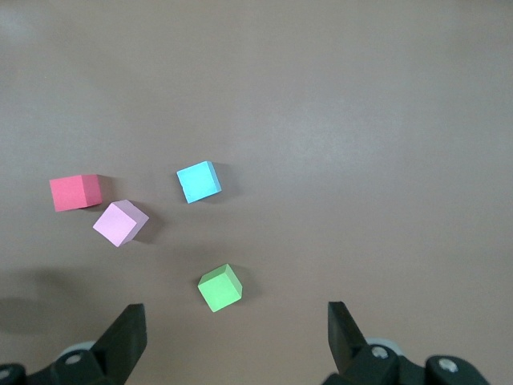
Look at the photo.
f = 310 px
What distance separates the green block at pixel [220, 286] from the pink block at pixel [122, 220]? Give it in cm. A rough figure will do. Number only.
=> 21
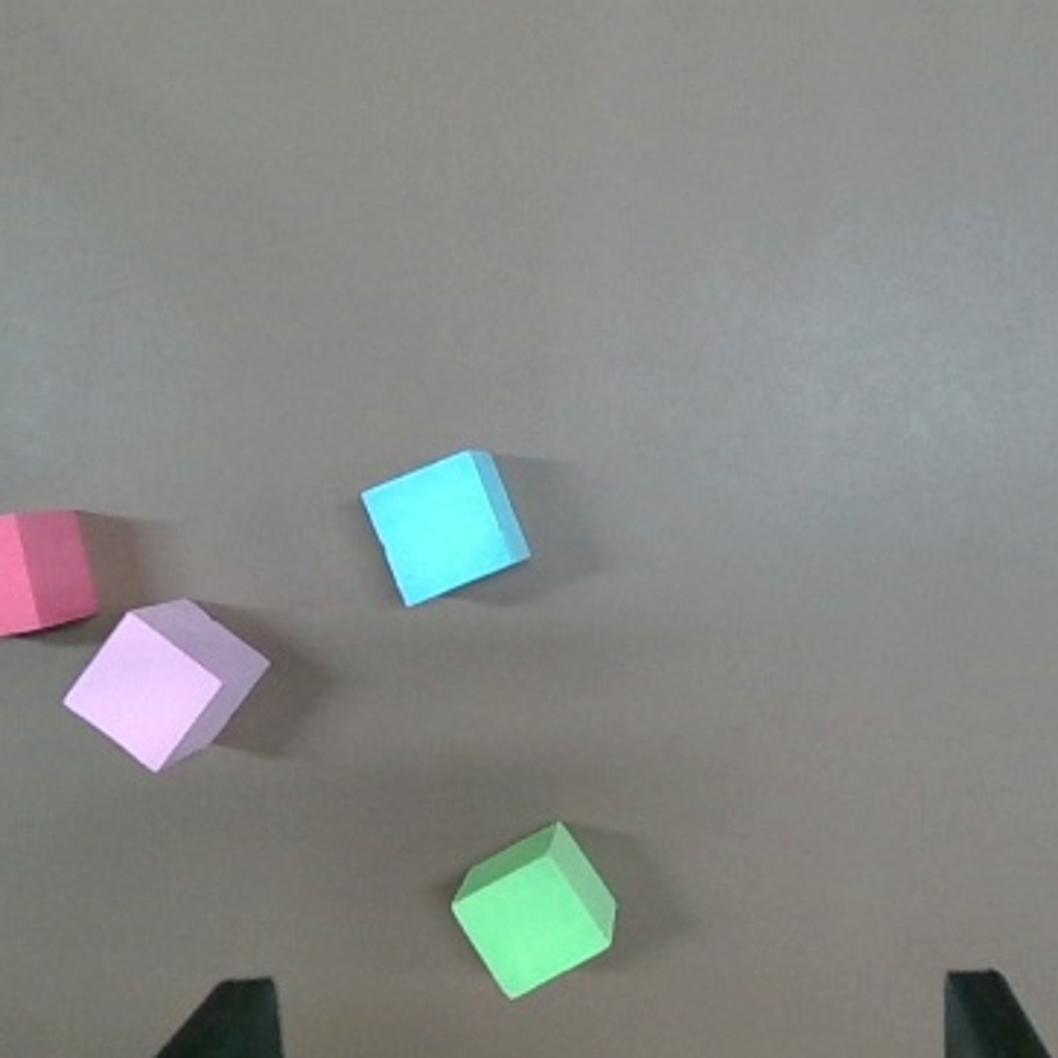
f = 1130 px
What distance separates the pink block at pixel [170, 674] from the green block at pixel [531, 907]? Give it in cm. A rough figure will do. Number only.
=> 22
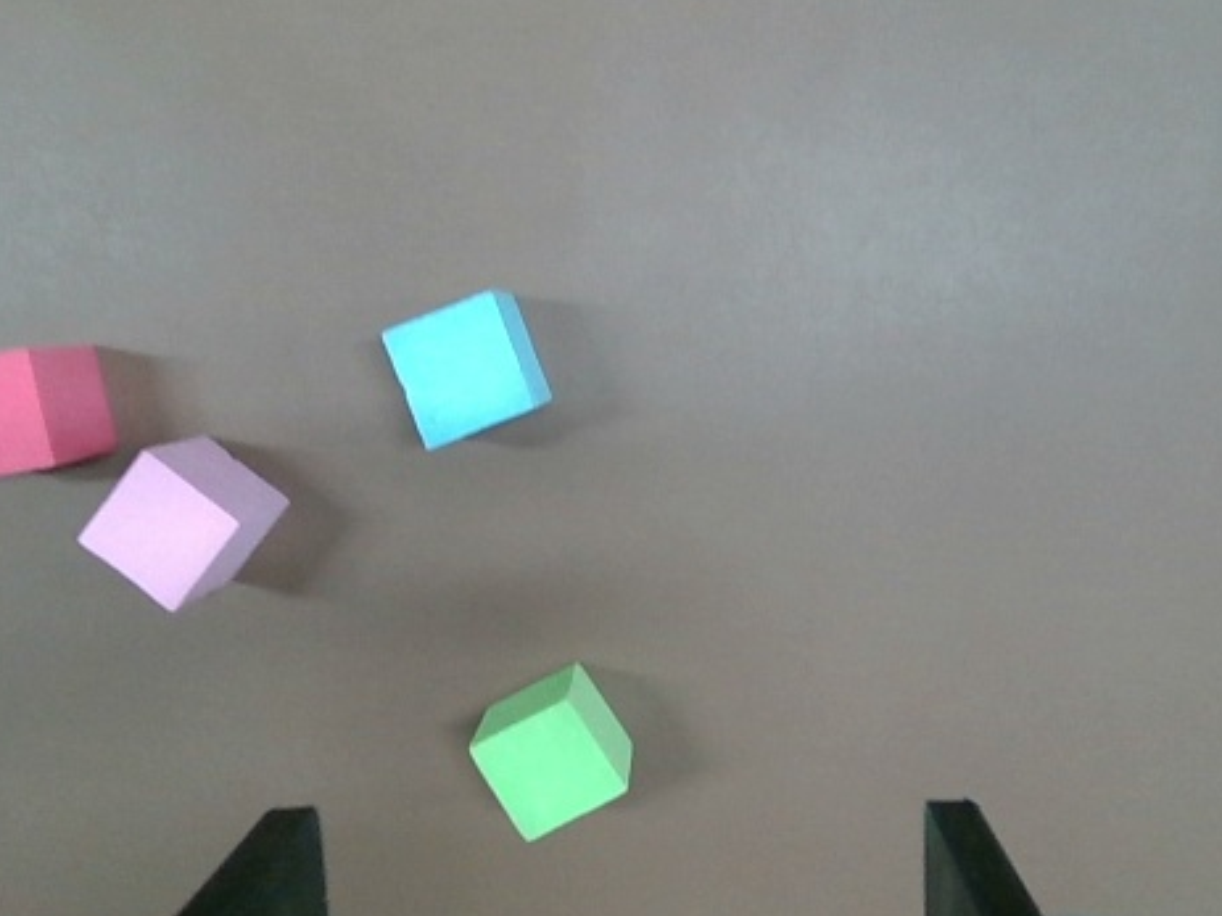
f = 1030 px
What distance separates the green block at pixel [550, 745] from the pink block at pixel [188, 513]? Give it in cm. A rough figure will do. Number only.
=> 21
